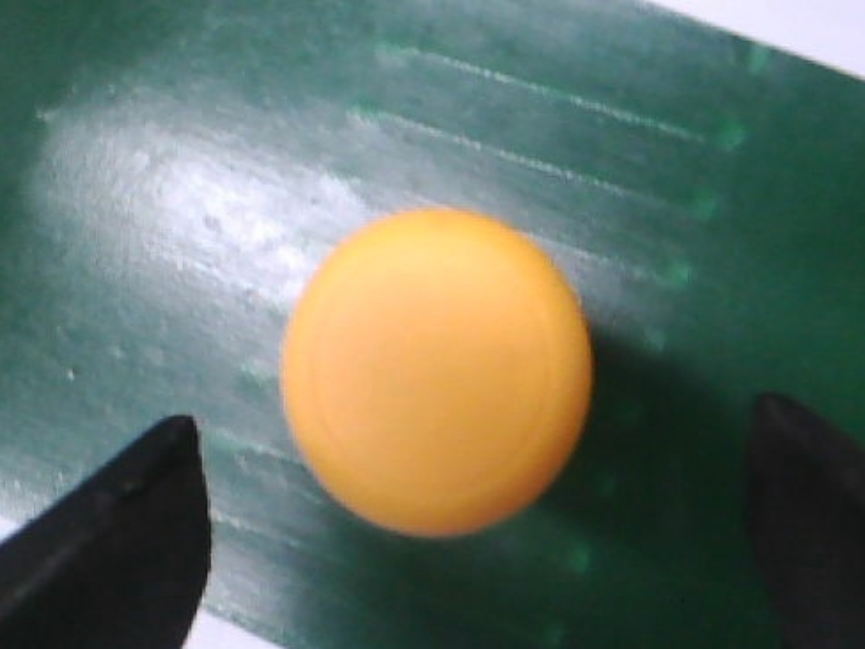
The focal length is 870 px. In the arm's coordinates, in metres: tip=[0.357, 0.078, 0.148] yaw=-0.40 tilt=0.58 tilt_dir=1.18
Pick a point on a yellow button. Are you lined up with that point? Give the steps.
Yellow button: pixel (438, 369)
Going straight down, the gripper lands at: (488, 474)
Gap right in the image ≈ -0.006 m
Gap up in the image ≈ 0.014 m
Image right, in the arm's axes = (cos(yaw), sin(yaw)) = (cos(-0.40), sin(-0.40)) = (0.921, -0.389)
Image up, in the arm's axes = (-sin(yaw), cos(yaw)) = (0.389, 0.921)
Move = gap right · image right + gap up · image up = -0.006 · (0.921, -0.389) + 0.014 · (0.389, 0.921) = (0.000, 0.015) m
Target = tip + move = (0.357, 0.078) + (0.000, 0.015) = (0.357, 0.093) m
Length of the move = √(0.000² + 0.015²) = 0.015 m
Lined up (within 0.02 m)? 0.015 < 0.02, so yes
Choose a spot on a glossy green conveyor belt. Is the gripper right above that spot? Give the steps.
Glossy green conveyor belt: pixel (190, 59)
Going straight down, the gripper lands at: (488, 474)
Gap right in the image ≈ -0.062 m
Gap up in the image ≈ 0.086 m
Image right, in the arm's axes = (cos(yaw), sin(yaw)) = (cos(-0.40), sin(-0.40)) = (0.921, -0.389)
Image up, in the arm's axes = (-sin(yaw), cos(yaw)) = (0.389, 0.921)
Move = gap right · image right + gap up · image up = -0.062 · (0.921, -0.389) + 0.086 · (0.389, 0.921) = (-0.024, 0.103) m
Target = tip + move = (0.357, 0.078) + (-0.024, 0.103) = (0.333, 0.181) m
Length of the move = √((-0.024)² + 0.103²) = 0.106 m
Lined up (within 0.02 m)? 0.106 ≥ 0.02, so no
